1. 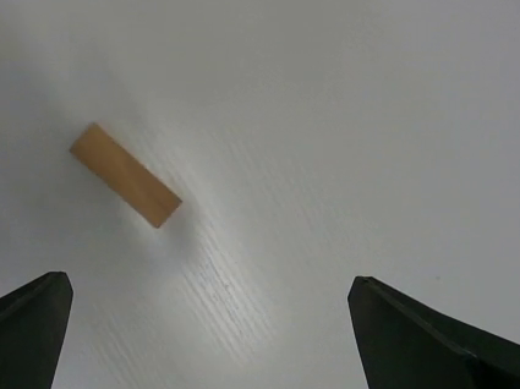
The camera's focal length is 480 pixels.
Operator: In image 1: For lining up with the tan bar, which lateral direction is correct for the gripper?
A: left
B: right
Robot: A
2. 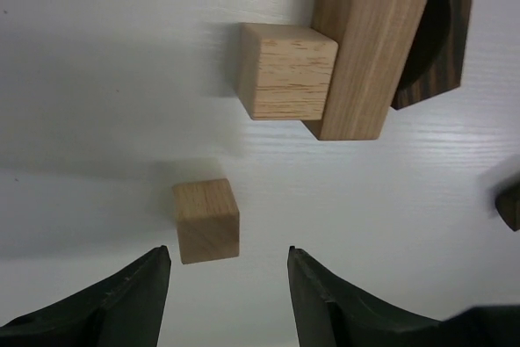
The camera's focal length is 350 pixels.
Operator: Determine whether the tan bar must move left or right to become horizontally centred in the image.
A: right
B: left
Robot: B
